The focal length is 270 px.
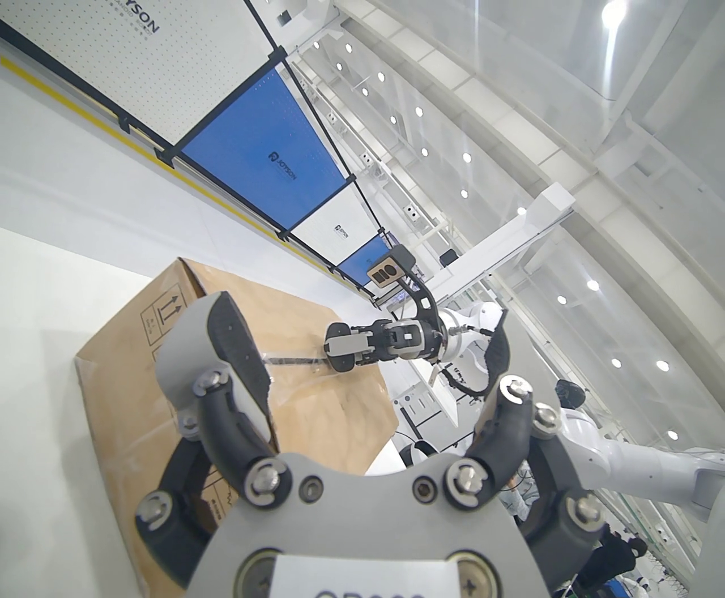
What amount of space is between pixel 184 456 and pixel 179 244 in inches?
70.90

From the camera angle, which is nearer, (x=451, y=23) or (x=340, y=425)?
(x=340, y=425)

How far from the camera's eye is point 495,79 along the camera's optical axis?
185.02 inches

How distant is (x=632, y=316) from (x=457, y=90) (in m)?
5.39

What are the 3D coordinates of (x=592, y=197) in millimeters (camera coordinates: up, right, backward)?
(1722, 3783, -4372)

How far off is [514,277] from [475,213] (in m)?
1.89

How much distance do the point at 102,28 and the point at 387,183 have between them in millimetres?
5972

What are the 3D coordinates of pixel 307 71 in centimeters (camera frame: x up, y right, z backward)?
(527.5, -142.4, -603.2)

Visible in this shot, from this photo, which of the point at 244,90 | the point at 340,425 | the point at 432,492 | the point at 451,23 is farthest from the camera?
the point at 451,23

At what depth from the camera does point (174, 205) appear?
5.476 ft

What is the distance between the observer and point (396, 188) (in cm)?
672.5

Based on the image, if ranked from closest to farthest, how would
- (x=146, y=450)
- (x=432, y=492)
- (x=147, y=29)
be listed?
1. (x=432, y=492)
2. (x=146, y=450)
3. (x=147, y=29)

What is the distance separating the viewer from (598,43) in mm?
3136

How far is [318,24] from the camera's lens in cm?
547.5

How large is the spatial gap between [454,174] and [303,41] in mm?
4470

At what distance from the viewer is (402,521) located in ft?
0.17

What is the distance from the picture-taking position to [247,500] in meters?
0.05

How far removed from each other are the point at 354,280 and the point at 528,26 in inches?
185.70

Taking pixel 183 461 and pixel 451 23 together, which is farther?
pixel 451 23

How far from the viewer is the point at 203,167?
208.5 cm

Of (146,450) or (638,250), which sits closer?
(146,450)

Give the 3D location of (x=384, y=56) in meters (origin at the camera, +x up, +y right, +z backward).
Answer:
(5.521, 0.363, -5.894)

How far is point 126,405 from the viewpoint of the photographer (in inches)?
8.54
